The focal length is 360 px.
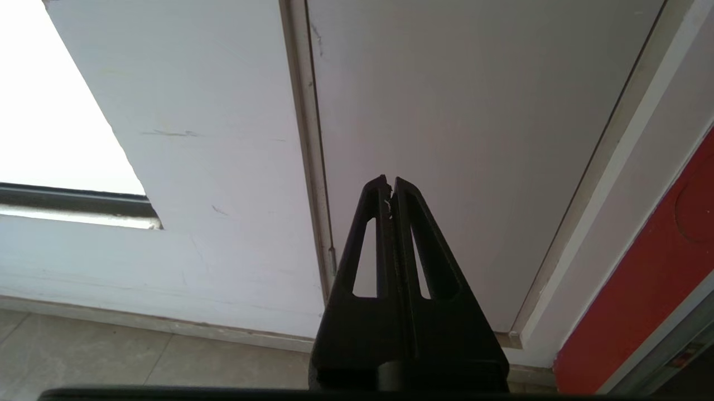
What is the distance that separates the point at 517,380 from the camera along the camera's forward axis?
1130 mm

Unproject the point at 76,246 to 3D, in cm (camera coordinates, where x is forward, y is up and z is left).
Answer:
(108.4, -13.3, 83.1)

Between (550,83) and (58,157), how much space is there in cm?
114.8

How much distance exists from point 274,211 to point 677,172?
2.512ft

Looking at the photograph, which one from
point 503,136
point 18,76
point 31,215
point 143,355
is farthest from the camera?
point 143,355

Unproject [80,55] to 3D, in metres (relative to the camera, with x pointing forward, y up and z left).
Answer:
(0.653, 0.262, 0.491)

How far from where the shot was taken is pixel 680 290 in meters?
0.58

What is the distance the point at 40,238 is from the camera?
1092 millimetres

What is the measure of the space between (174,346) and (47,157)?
28.74 inches

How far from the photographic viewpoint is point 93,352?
1.29 metres

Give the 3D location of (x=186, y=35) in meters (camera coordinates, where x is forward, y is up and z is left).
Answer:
(0.599, 0.274, 0.277)

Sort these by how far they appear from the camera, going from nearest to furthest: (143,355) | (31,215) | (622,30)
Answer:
1. (622,30)
2. (31,215)
3. (143,355)

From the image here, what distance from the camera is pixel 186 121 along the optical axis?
2.334 feet

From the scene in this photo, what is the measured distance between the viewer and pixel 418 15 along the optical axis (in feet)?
1.81

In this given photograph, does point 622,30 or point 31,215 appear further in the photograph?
point 31,215

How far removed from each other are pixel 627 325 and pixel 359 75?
707mm

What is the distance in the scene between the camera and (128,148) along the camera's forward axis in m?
0.78

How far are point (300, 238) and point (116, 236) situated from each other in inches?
21.41

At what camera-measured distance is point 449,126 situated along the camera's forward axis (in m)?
0.67

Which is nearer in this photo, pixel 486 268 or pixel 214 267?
pixel 486 268

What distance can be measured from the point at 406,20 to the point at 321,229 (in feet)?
1.68

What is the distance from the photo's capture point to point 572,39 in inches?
21.25

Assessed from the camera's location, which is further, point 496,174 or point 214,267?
point 214,267
